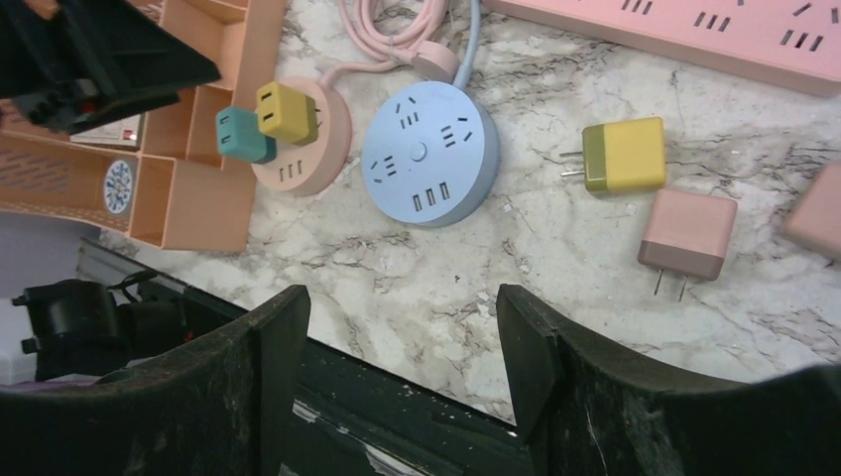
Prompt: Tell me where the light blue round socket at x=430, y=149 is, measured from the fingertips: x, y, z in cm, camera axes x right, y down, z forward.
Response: 1.2, -8.6, 16.9

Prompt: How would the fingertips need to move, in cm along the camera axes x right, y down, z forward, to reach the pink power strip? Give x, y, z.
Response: 18.5, -12.3, 7.1

